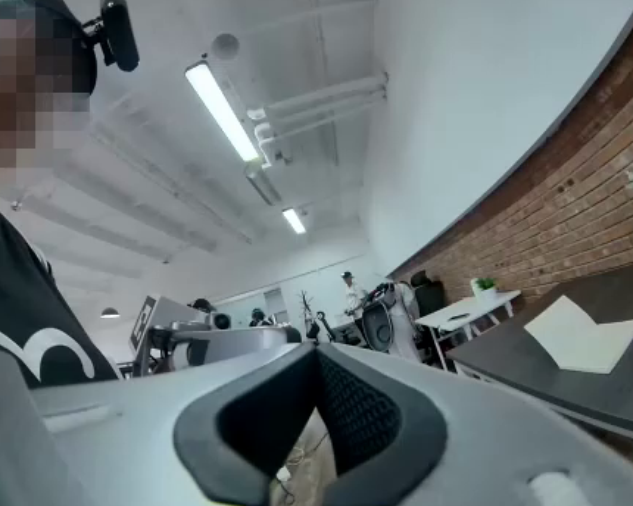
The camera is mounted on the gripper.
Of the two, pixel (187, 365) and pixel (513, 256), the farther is pixel (513, 256).
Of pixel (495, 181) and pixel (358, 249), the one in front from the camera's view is pixel (495, 181).
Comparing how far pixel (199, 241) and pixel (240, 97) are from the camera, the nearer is pixel (240, 97).
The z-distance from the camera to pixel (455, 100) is 39.9 inches.
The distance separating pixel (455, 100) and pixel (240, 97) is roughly 72.1 inches.
